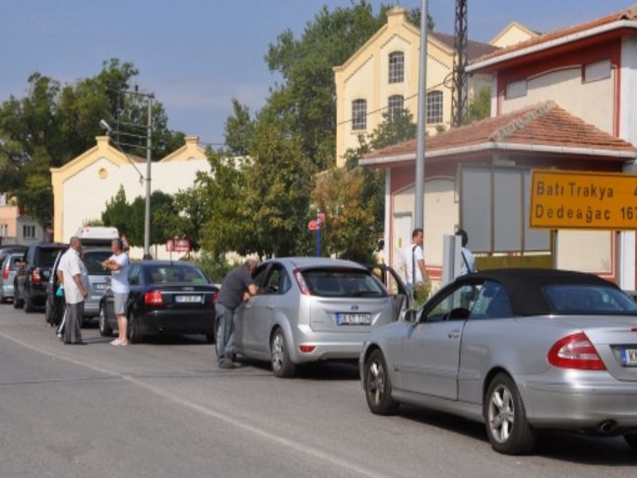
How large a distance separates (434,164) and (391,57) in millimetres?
36939

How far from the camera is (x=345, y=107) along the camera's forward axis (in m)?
65.3

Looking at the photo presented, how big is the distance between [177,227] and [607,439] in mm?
43497

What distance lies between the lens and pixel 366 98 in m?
64.2

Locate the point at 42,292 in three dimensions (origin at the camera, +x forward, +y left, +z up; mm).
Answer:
(28852, 7163, -1381)

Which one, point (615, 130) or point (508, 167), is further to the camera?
point (615, 130)

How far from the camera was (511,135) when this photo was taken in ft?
79.4

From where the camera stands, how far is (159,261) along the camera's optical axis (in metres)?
21.0

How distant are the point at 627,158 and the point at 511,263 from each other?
813 cm

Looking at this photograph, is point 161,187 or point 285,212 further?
point 161,187

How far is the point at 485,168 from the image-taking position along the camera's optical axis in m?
17.0

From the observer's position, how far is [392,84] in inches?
2478

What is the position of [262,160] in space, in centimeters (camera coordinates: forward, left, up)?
(4442, 225, 316)

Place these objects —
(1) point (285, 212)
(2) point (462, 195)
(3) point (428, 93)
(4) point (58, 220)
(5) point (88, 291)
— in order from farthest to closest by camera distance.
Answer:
(4) point (58, 220), (3) point (428, 93), (1) point (285, 212), (5) point (88, 291), (2) point (462, 195)

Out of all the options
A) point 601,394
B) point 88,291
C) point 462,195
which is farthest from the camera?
point 88,291

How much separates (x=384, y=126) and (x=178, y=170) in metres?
19.7

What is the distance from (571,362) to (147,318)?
1205cm

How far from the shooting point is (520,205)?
17.4 metres

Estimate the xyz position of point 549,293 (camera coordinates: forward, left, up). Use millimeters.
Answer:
(9813, -2052, -480)

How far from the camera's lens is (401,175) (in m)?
28.8

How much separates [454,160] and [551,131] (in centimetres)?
249

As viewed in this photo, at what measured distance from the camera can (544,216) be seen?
16.4 meters

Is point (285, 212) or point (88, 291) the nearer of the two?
point (88, 291)
